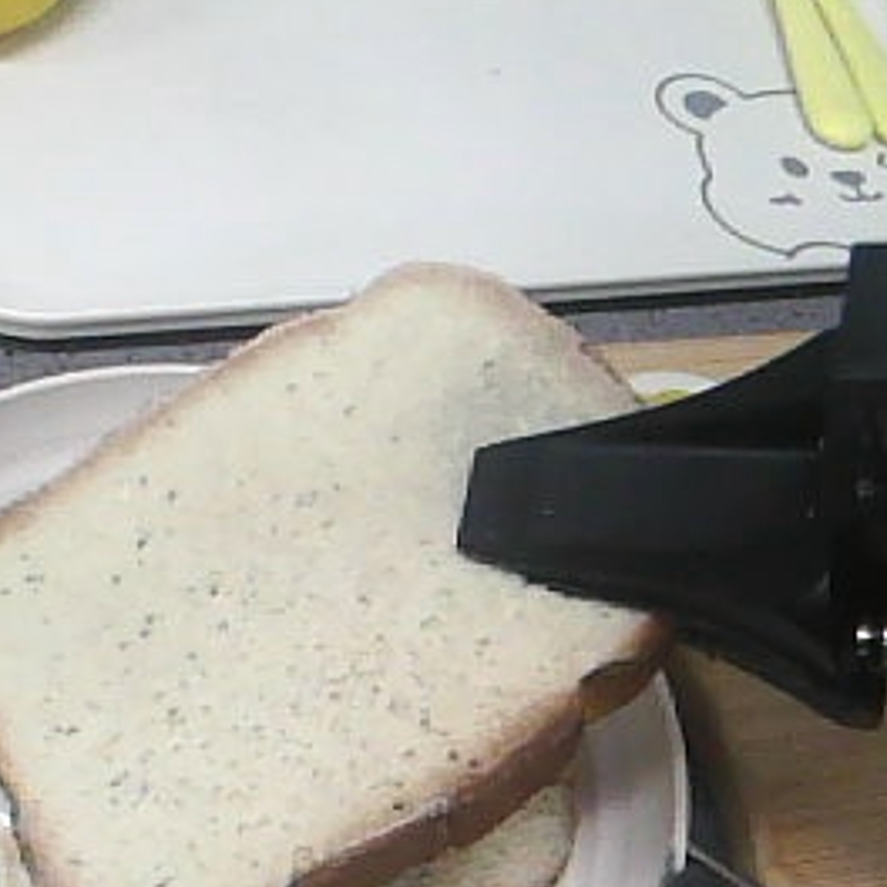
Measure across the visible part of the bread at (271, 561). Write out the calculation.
Actual size ≈ 10.4 cm
Edges: (169, 401), (454, 845)
Size in the image = √((454 - 169)² + (845 - 401)²) = 528 px
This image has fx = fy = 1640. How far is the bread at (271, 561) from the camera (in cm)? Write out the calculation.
Distance = focal length · actual size / size in the image = 1640 · 10.4 / 528 = 32.3 cm
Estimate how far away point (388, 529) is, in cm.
30.5
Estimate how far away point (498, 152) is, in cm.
51.6
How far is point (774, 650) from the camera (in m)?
0.268
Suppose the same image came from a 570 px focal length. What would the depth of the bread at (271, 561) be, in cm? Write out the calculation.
Distance = focal length · actual size / size in the image = 570 · 10.4 / 528 = 11.2 cm
